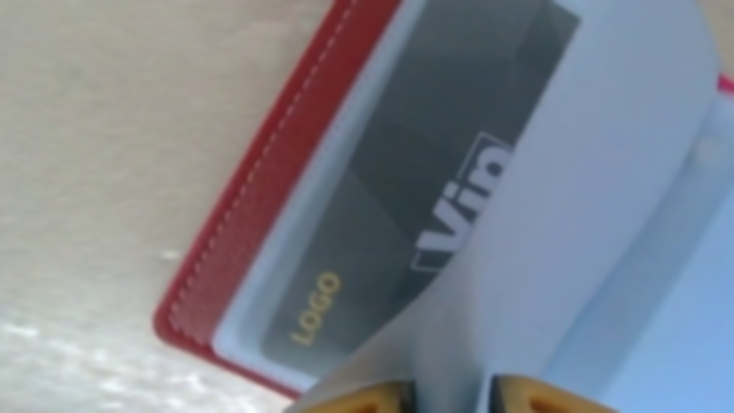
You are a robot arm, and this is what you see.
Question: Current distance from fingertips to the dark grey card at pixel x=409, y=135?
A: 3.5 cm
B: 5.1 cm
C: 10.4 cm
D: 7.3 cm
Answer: B

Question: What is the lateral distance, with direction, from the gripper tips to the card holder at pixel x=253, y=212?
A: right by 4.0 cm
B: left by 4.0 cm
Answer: B

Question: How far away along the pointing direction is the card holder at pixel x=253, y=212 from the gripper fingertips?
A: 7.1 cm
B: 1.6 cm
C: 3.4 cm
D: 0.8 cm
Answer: C

